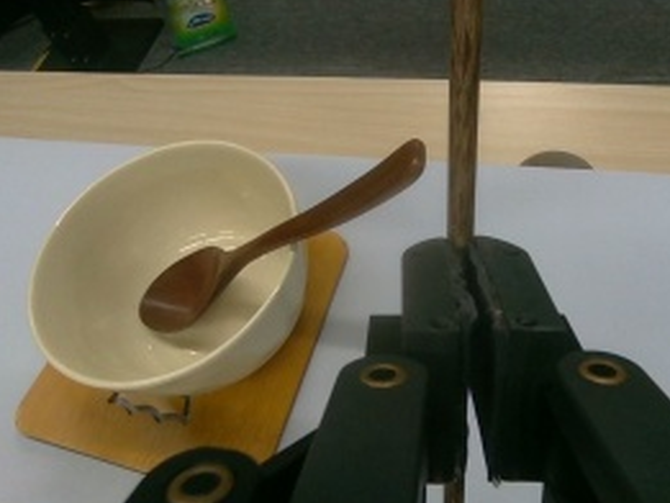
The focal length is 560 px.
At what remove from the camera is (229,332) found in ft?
0.958

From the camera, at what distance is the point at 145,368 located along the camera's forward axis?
277mm

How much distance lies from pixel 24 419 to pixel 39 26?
165.0cm

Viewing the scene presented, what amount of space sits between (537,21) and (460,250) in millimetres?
1404

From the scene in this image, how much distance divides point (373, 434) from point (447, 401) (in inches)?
0.84

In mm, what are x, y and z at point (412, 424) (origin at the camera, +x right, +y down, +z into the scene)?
(9, 19, 62)

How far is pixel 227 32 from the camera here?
60.05 inches

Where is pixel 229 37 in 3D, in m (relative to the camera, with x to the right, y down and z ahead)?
(-0.276, -0.576, 1.538)

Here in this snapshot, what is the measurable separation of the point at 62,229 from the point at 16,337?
10.1cm

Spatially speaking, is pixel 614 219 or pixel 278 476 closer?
pixel 278 476

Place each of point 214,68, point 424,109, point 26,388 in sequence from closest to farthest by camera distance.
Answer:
point 26,388
point 424,109
point 214,68

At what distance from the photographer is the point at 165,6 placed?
160.2cm

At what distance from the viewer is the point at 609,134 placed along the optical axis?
326 mm

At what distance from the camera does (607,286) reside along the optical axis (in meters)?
0.257

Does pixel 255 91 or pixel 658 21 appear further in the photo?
pixel 658 21

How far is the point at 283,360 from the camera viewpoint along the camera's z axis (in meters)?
0.279

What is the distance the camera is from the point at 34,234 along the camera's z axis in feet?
1.232

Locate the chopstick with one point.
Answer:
(463, 91)
